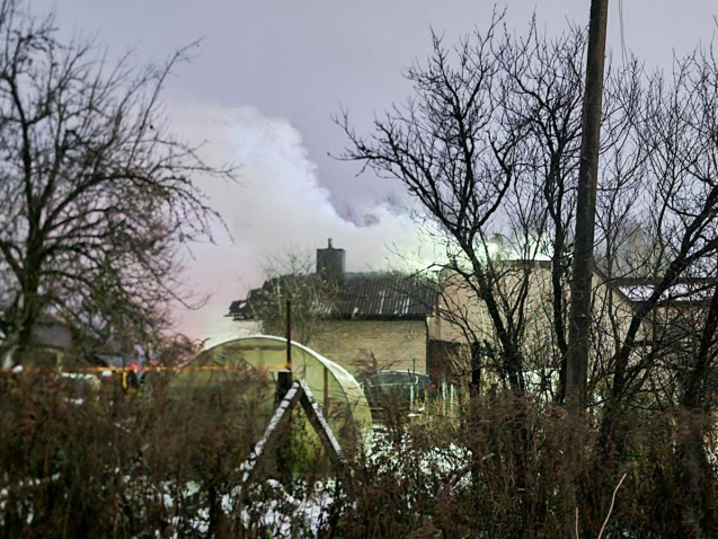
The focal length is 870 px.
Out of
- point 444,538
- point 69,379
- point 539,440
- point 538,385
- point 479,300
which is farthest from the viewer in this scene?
point 479,300

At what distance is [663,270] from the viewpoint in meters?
7.80

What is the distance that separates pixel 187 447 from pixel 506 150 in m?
5.63

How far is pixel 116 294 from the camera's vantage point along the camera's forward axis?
3.59 m

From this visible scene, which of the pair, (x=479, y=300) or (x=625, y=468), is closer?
(x=625, y=468)

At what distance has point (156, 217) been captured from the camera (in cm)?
450

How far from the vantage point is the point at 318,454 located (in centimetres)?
402

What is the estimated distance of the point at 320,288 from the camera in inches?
1091

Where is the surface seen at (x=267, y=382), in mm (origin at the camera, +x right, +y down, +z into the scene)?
(-388, 484, 3745)

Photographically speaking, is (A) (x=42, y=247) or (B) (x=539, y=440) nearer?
(A) (x=42, y=247)

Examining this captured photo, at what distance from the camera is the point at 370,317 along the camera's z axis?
28.1 metres

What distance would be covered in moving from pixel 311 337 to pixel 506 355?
19323 mm

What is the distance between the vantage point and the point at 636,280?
318 inches

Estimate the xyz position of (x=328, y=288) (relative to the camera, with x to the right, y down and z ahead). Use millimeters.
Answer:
(-958, 594, 27851)

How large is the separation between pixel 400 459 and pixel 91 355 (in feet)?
5.37

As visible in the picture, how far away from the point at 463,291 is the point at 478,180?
1.08 meters

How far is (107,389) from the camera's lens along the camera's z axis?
3191mm

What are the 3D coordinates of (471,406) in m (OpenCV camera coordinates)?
(0.60, 0.73, 4.63)

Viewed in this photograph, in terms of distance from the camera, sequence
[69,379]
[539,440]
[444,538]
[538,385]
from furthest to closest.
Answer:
1. [538,385]
2. [539,440]
3. [444,538]
4. [69,379]

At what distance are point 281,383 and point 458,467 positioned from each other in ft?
3.74

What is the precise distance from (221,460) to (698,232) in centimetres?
515

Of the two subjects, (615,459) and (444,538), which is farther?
(615,459)

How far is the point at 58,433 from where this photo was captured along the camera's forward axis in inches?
123
